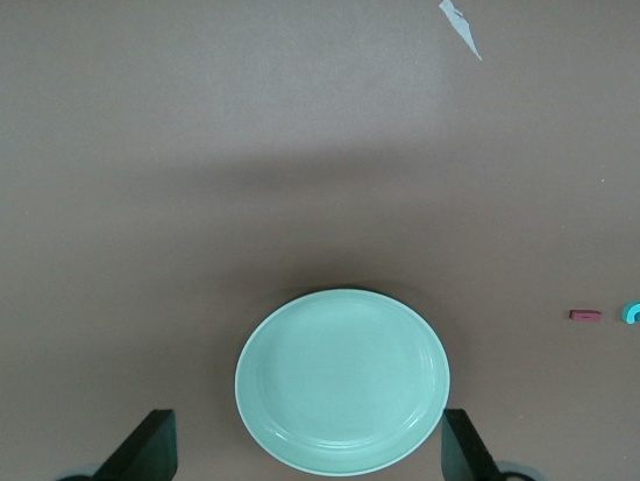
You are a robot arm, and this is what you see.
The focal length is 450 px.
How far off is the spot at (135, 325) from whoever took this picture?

419 millimeters or so.

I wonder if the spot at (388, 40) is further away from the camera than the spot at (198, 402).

no

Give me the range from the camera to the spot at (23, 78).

It's 363 millimeters away.

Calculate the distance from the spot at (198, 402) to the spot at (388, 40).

Approximately 370 millimeters.

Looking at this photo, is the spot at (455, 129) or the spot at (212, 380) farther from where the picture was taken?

The spot at (212, 380) is further.

